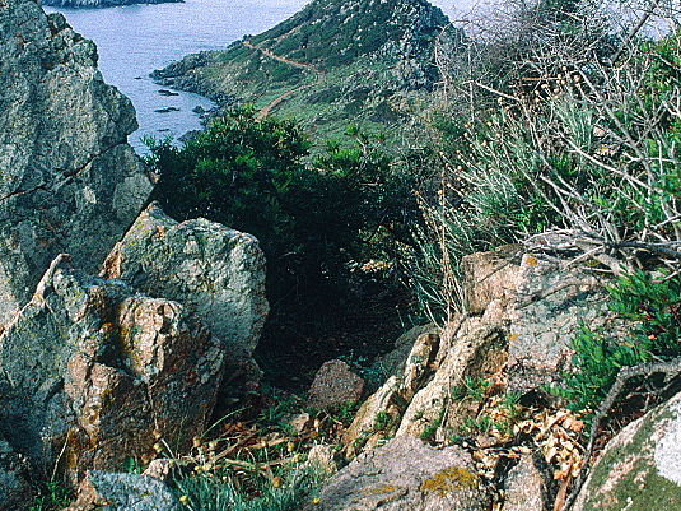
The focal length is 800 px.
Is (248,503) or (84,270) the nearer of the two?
(248,503)

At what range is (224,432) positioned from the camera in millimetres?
7304

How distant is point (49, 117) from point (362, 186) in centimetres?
431

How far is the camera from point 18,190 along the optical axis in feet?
26.0

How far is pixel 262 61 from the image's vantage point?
156 ft

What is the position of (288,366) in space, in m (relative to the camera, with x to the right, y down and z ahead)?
(-0.58, 1.24, 9.12)

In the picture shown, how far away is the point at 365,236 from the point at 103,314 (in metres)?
4.66

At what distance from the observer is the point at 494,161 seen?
8.03m

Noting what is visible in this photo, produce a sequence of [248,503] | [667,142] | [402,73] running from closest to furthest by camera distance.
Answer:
[248,503] < [667,142] < [402,73]

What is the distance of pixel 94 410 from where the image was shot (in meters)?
6.78

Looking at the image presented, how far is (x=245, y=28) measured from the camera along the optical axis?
68588 mm

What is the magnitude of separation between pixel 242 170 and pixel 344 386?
10.9ft

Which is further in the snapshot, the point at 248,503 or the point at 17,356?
the point at 17,356

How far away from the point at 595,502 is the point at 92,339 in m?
4.66

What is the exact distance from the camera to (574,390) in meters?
4.48

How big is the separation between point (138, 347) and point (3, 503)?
59.8 inches

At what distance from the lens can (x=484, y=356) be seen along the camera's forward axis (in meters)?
5.84

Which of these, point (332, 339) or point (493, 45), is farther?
point (493, 45)

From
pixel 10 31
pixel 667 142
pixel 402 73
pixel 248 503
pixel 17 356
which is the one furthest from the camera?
pixel 402 73

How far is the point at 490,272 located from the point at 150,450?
129 inches

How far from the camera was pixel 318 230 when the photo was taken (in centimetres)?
1036

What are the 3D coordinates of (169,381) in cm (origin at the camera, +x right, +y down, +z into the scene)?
(-145, 106, 693)

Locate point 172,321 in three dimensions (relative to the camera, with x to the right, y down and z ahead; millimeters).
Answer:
(-1426, 553, 6870)
